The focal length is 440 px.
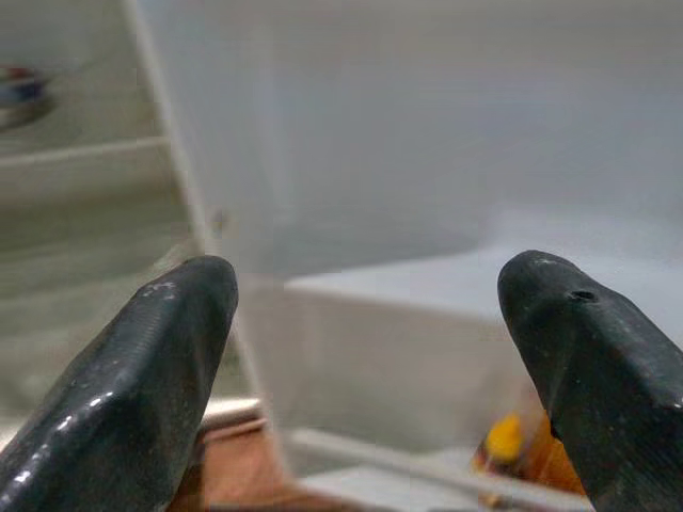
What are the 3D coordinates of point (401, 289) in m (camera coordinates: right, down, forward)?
(0.038, 0.023, 0.283)

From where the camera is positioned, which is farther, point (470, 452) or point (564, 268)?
point (470, 452)

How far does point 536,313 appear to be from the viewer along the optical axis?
85 mm

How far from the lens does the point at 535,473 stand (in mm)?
387

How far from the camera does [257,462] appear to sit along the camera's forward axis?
63.0 centimetres

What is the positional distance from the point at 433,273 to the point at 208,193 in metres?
0.153

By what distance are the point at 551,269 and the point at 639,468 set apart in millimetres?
39

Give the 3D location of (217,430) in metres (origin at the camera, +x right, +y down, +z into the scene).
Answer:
(-0.191, 0.268, 0.661)

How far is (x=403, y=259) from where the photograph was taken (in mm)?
296

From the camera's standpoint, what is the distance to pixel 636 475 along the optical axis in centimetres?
6.0

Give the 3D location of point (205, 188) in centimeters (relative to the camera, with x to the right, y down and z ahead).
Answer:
(-8.3, -4.0, 26.4)

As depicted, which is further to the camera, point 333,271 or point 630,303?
point 333,271

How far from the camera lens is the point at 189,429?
0.247ft

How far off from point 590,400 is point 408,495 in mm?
468

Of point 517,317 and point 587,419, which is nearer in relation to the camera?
point 587,419

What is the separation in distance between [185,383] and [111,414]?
1.6 cm

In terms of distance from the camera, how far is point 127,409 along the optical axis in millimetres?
57

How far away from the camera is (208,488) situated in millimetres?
612

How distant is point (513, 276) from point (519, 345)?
15mm

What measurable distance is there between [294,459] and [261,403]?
9.5 cm

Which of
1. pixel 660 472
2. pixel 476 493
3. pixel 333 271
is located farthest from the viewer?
pixel 476 493

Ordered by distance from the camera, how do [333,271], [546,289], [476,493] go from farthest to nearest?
[476,493]
[333,271]
[546,289]

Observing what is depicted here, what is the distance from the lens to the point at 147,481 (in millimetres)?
63
